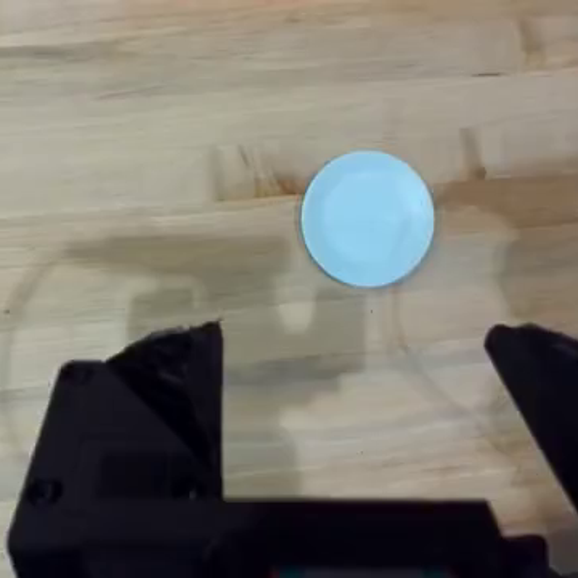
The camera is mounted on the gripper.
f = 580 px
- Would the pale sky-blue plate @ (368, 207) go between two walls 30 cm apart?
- yep
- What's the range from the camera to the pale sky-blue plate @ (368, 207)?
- That's 496 mm.
